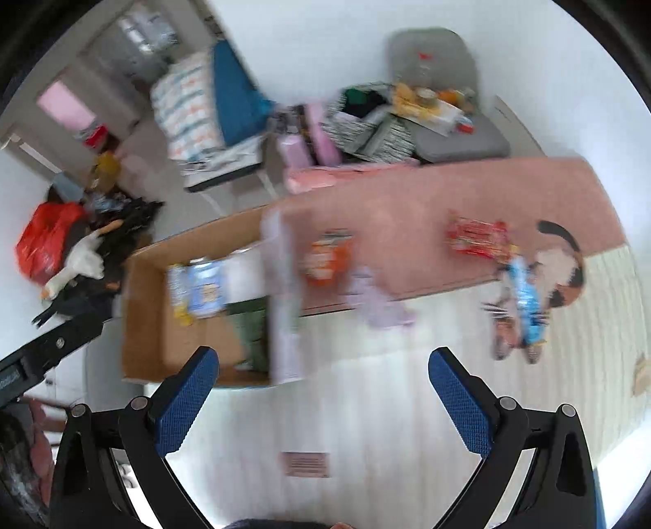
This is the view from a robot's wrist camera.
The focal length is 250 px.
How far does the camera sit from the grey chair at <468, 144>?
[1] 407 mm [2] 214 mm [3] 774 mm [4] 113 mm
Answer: 3
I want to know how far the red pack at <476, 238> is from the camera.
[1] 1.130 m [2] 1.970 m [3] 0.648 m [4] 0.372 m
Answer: 4
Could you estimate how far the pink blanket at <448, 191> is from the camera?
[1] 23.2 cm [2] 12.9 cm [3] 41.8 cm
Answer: 3
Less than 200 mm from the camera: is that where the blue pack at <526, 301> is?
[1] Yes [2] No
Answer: 2
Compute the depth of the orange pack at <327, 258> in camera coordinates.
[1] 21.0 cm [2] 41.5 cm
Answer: 2
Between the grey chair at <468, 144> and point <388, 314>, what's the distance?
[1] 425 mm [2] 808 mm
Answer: 2
